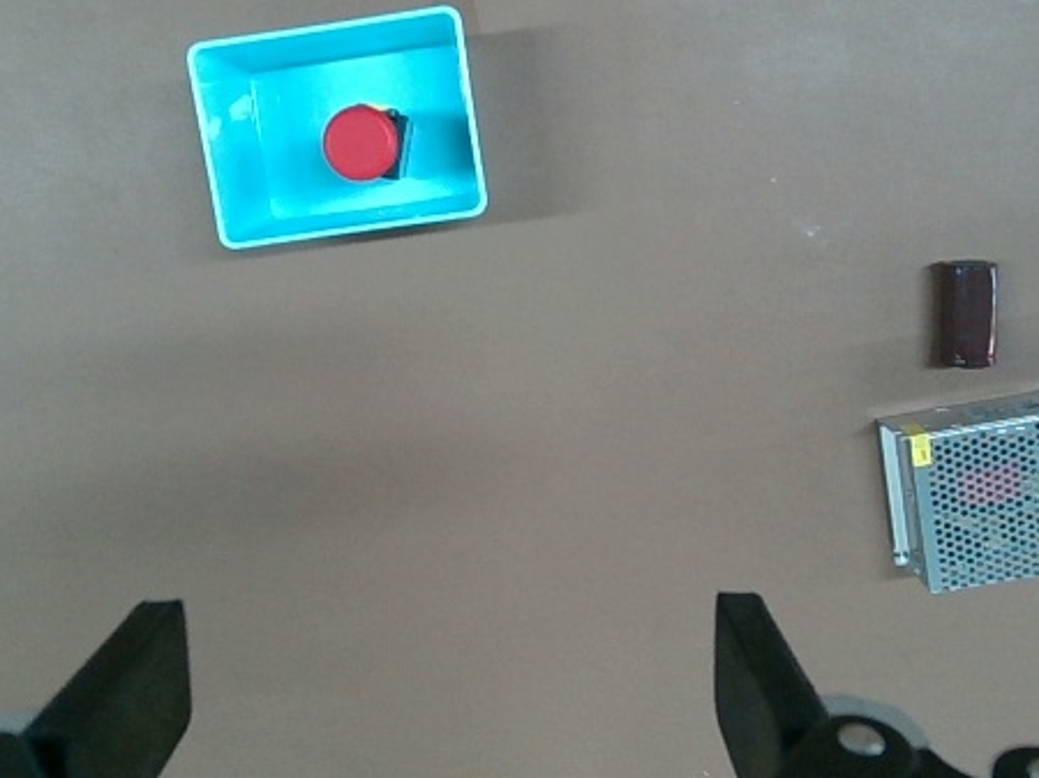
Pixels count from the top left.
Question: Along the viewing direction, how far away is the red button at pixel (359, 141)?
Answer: 0.457 m or so.

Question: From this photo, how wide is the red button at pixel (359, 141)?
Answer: Best guess: 0.039 m.

